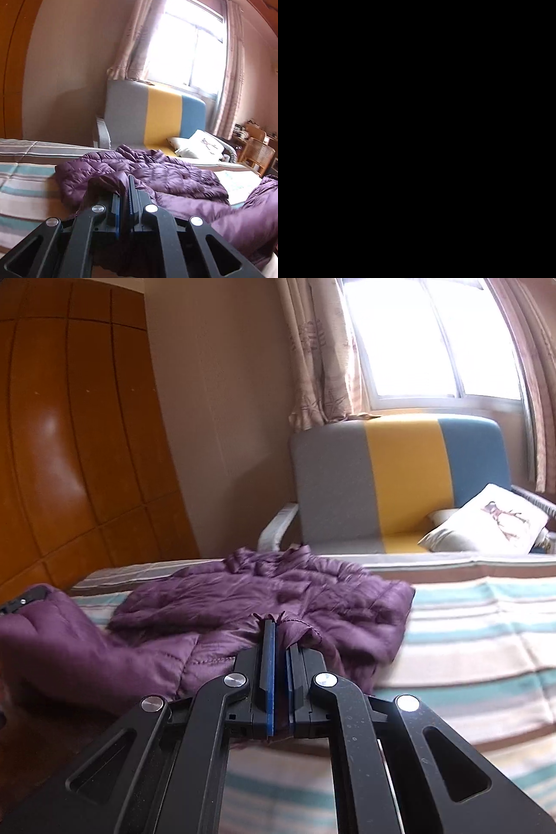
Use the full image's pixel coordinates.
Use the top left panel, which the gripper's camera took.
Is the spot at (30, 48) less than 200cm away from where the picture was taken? Yes.
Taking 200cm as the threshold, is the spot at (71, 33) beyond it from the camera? No.
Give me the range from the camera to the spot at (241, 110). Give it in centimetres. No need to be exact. 192
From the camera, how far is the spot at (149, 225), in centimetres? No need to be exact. 7
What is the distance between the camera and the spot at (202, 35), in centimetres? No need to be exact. 145
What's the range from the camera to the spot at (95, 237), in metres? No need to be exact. 0.06
